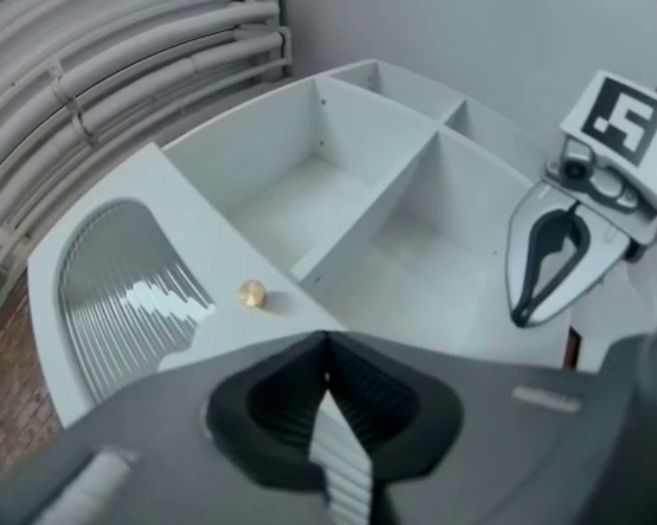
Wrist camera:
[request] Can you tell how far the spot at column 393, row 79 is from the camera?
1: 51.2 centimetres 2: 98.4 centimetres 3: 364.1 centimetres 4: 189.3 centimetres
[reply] 1
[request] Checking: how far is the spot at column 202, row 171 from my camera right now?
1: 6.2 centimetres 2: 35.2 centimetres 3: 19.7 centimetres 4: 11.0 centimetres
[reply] 2
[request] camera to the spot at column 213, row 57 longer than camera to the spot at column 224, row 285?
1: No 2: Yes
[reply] 2
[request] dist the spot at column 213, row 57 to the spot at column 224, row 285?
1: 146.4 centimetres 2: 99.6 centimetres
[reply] 2
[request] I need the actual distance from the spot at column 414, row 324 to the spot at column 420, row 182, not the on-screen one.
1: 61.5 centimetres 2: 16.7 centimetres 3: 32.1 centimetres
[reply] 3
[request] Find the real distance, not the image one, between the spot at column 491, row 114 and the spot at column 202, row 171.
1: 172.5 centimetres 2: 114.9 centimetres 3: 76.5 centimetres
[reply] 3
